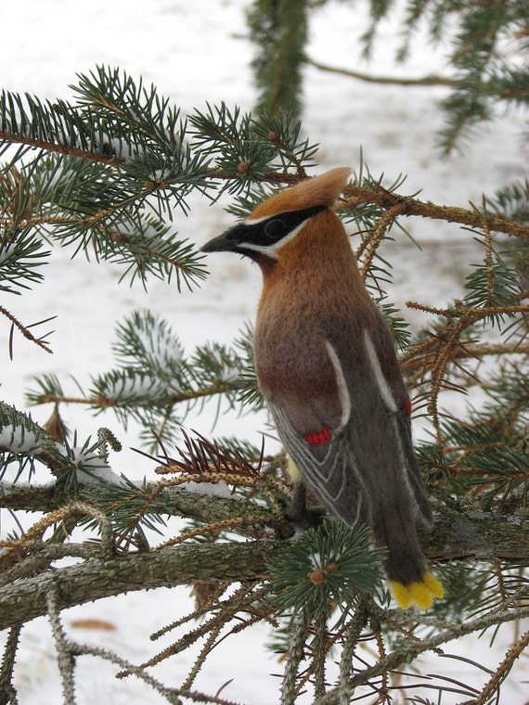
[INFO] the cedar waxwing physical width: 0.05 m.
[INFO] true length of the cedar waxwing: 0.16 m.
